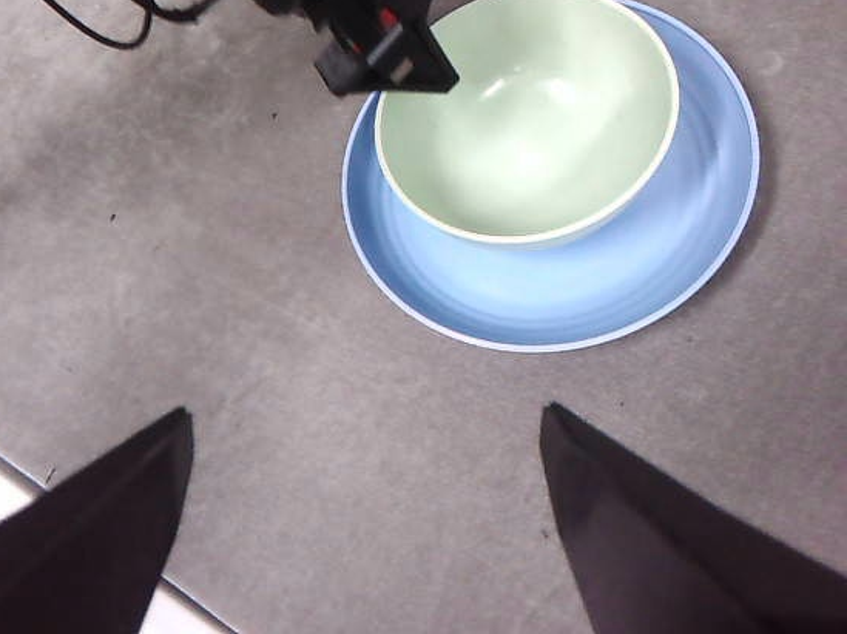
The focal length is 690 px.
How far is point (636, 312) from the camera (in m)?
0.317
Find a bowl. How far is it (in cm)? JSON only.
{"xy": [522, 108], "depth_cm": 38.7}
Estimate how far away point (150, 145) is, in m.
0.460
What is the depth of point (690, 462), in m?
0.300
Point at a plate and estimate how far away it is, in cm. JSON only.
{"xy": [691, 233], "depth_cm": 33.0}
